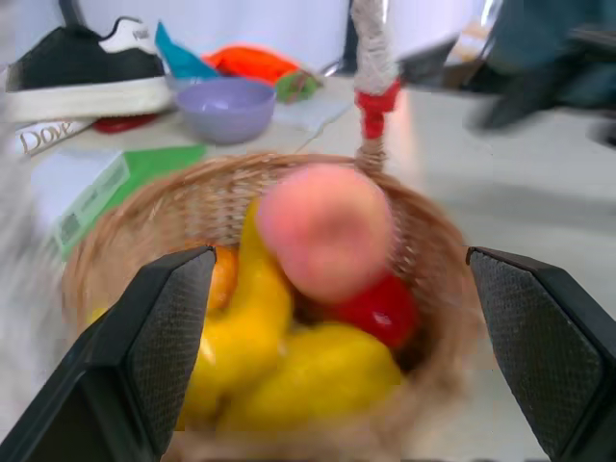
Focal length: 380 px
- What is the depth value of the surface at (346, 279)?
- Roughly 8.0 in from the viewpoint.
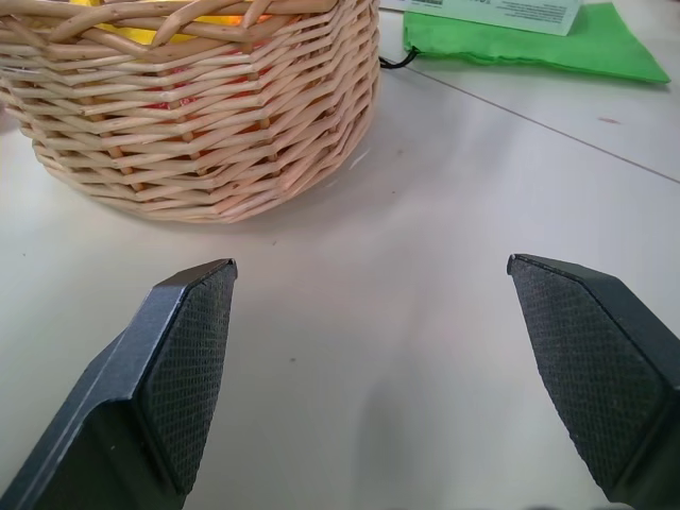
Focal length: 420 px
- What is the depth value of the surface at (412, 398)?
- Roughly 5.8 in from the viewpoint.
